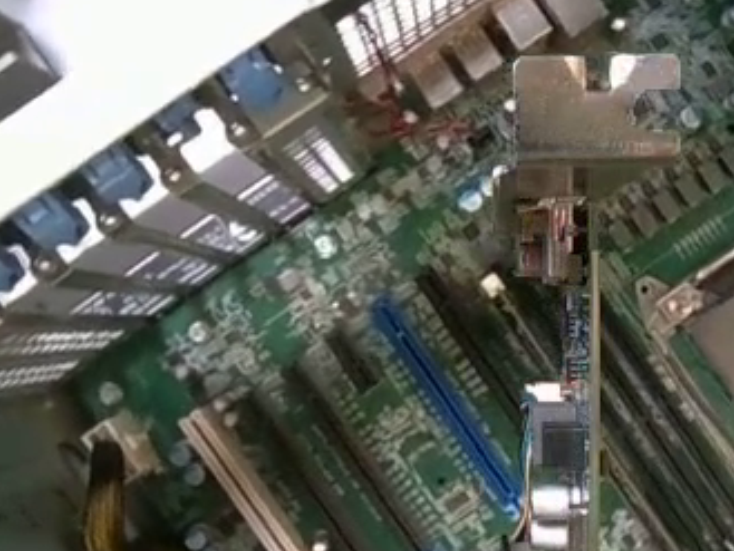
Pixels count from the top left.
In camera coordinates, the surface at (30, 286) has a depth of 23.9 cm.
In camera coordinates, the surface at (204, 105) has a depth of 23.6 cm.
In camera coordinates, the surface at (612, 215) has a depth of 33.0 cm.
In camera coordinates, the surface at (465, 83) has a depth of 32.6 cm.
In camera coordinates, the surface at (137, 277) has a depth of 28.7 cm.
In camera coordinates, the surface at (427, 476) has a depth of 33.3 cm.
